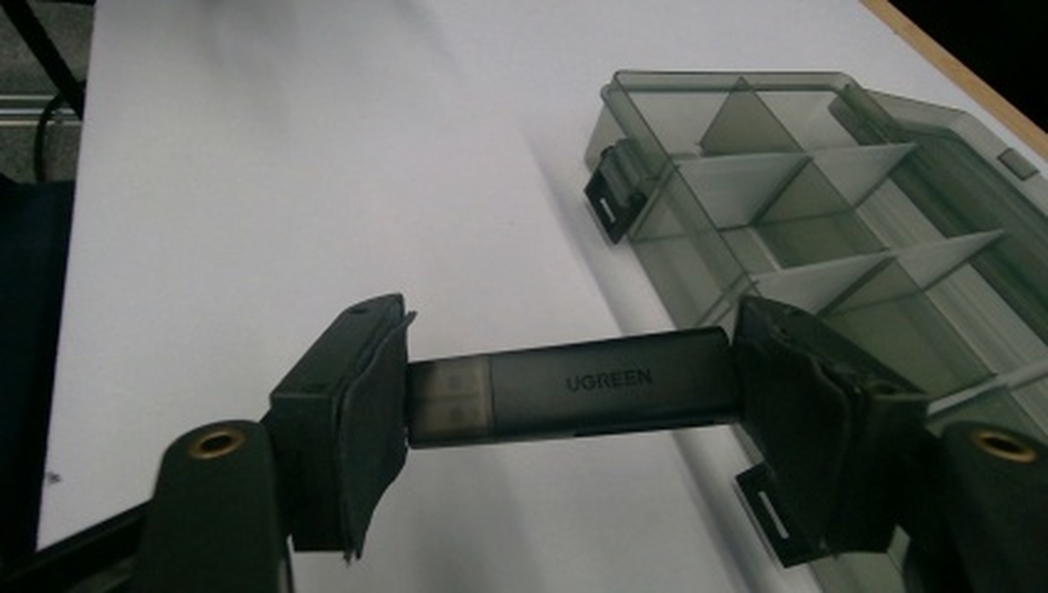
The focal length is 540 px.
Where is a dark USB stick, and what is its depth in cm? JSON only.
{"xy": [646, 381], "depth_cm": 8.6}
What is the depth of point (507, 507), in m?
0.145
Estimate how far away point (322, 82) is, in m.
0.224
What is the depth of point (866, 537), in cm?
6.7
